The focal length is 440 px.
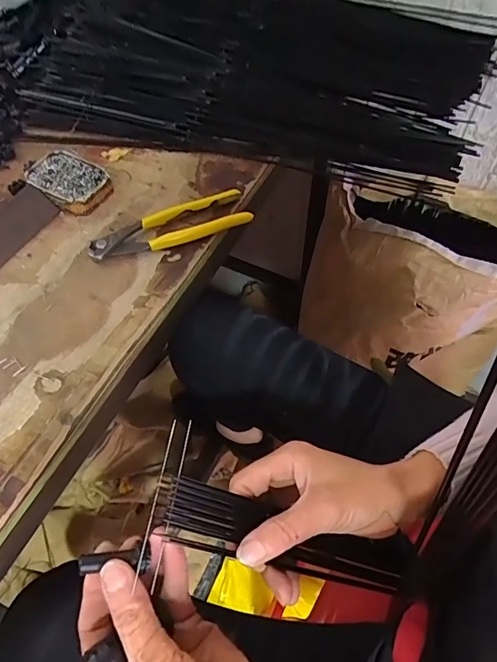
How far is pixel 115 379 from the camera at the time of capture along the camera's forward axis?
38.1cm

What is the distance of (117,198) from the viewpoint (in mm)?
484

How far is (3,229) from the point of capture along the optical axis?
456 mm

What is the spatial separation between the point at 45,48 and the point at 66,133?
0.476 feet

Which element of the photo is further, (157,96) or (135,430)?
(135,430)

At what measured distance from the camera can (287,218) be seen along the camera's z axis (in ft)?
3.096

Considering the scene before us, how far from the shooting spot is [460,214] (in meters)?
0.748

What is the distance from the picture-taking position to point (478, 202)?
0.694 metres

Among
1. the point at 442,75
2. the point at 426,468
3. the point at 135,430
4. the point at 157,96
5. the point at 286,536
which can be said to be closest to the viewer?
the point at 286,536

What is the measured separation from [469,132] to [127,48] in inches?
19.16

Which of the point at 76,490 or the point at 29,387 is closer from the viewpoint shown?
the point at 29,387

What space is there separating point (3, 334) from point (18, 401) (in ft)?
0.244

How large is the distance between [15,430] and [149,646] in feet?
0.665

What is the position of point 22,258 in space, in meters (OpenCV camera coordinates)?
(-0.228, -0.074, 0.443)

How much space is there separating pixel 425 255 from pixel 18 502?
0.552 m

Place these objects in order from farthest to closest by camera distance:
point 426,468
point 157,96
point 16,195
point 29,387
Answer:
point 157,96 → point 16,195 → point 29,387 → point 426,468

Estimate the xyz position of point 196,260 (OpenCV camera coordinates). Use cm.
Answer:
(-5.1, -7.0, 43.8)

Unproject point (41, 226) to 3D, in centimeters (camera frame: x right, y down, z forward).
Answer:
(-21.8, -11.0, 46.2)

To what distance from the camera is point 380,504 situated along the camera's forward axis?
0.926ft

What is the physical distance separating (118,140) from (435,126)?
0.382 meters

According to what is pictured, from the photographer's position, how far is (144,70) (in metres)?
0.550

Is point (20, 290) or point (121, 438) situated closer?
point (20, 290)

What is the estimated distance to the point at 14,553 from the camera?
90.4cm
